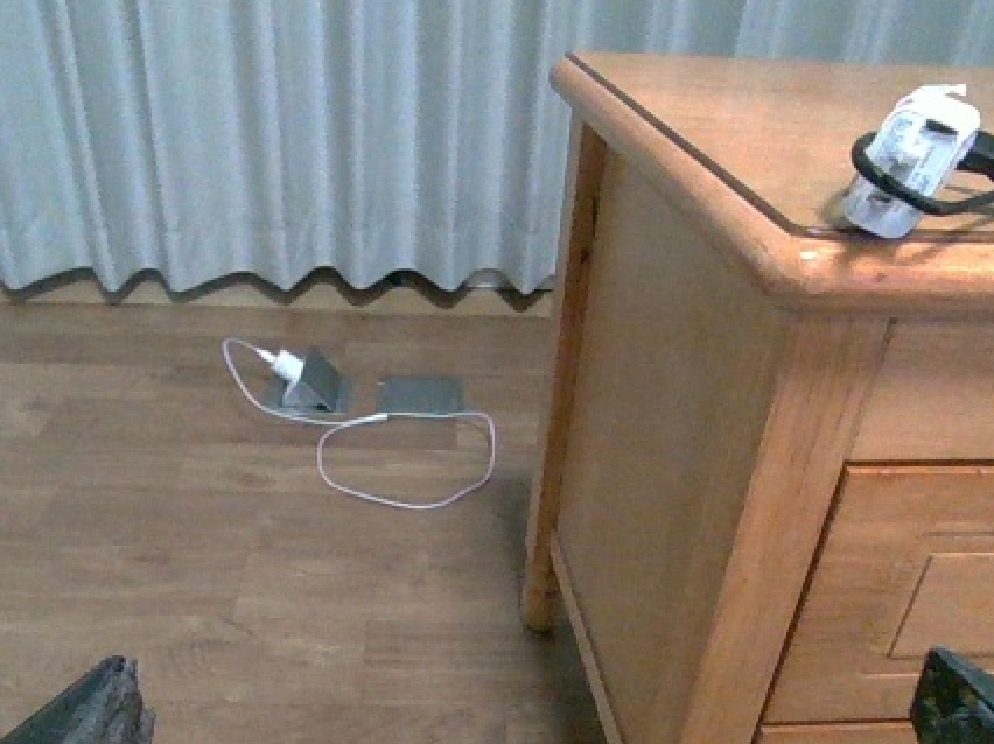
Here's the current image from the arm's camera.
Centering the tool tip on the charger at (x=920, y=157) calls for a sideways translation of 14.3cm right.
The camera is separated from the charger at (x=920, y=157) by 28.3cm.
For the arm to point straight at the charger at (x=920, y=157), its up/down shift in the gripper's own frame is 2.1cm up.
